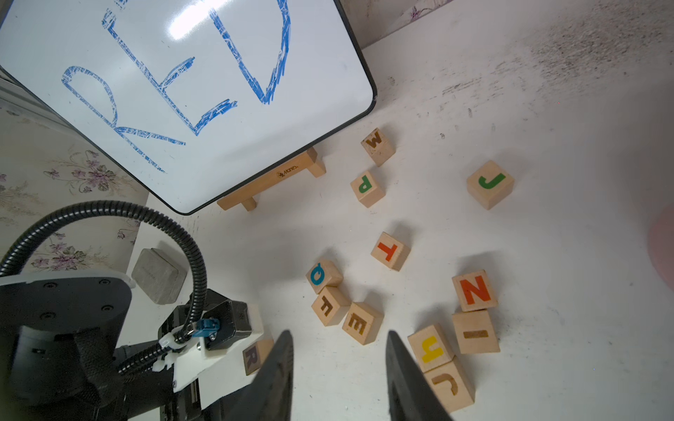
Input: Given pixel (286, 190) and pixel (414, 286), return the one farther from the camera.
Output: Pixel (286, 190)
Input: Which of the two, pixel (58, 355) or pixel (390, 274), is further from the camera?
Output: Pixel (390, 274)
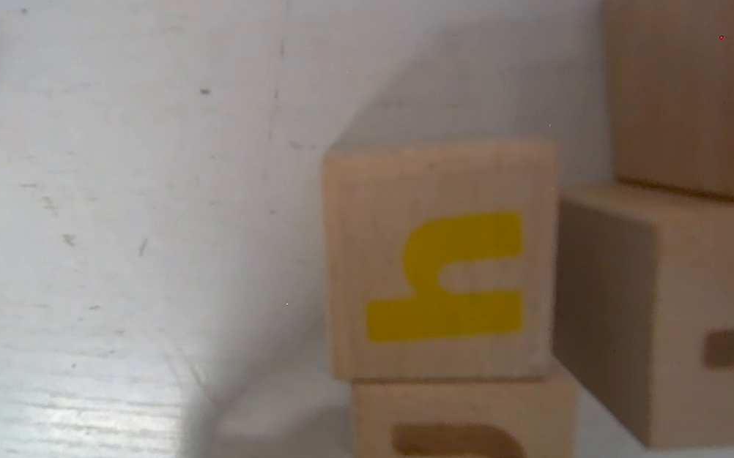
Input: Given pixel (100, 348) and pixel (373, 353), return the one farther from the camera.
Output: Pixel (100, 348)
